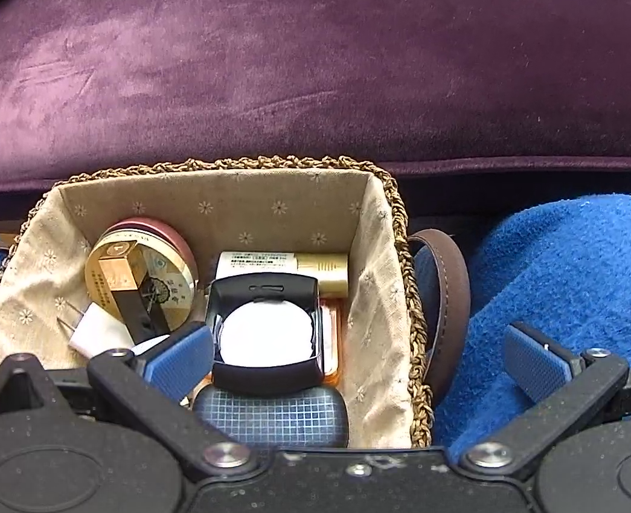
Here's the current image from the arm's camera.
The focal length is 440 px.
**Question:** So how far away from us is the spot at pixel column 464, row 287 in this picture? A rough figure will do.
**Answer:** 17 cm

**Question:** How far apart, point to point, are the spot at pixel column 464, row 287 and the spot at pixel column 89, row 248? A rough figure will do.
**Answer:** 25 cm

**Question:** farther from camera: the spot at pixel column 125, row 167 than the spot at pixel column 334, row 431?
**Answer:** yes

